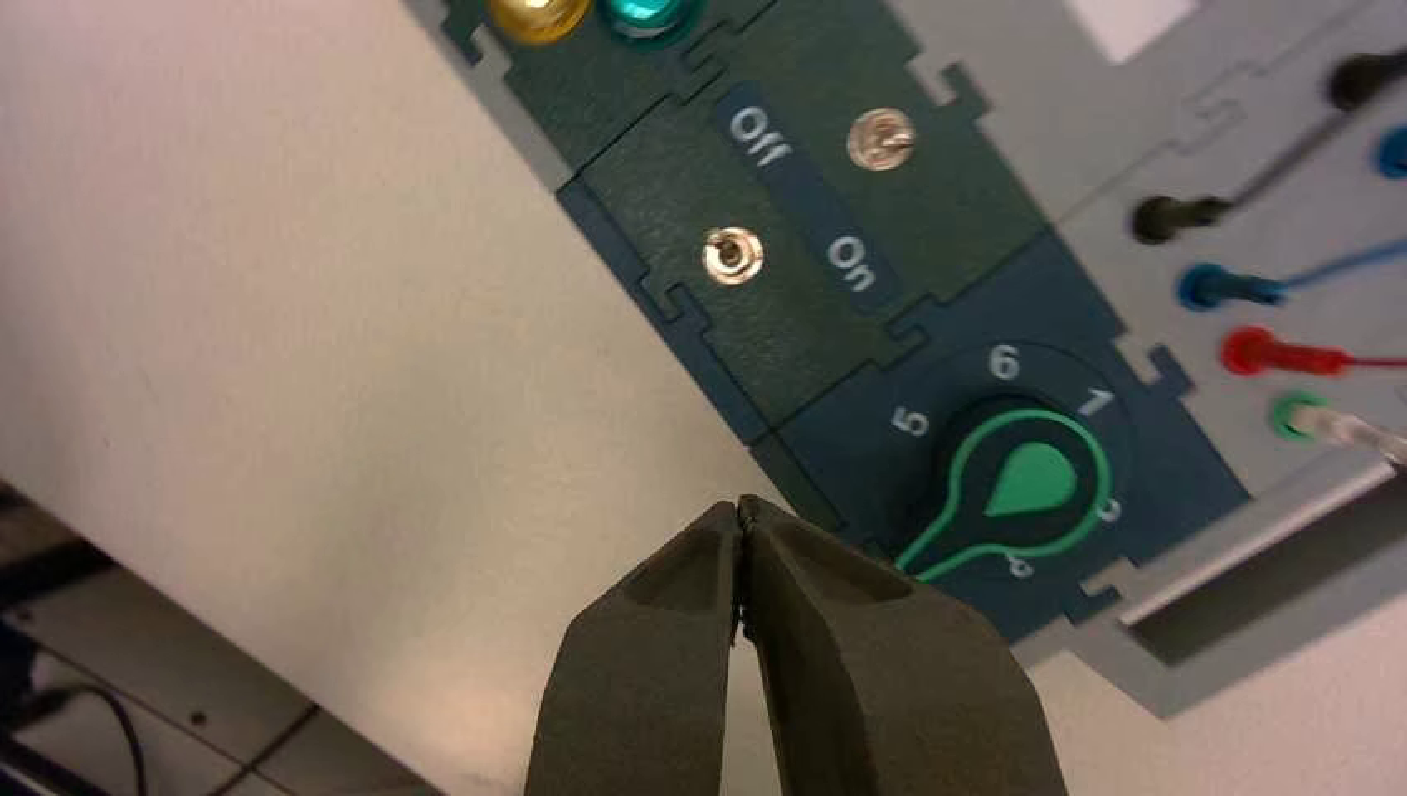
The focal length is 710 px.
> If this image were mirrored top-to-bottom, would the bottom switch located at (730, 256) then be to the right or left of the green knob?
A) left B) right
A) left
> If the bottom switch located at (730, 256) slides left in the image, does the sideways gap between it and the green knob get smaller?
A) yes B) no
B) no
> If the screen darkens row by row starting at the top, which of the green knob or the bottom switch located at (730, 256) goes dark first?
A) the green knob B) the bottom switch
B) the bottom switch
> With a gradient filter shading the lower part of the frame, which of the top switch located at (880, 136) or the bottom switch located at (730, 256) receives heavier shading?
A) the top switch B) the bottom switch
B) the bottom switch
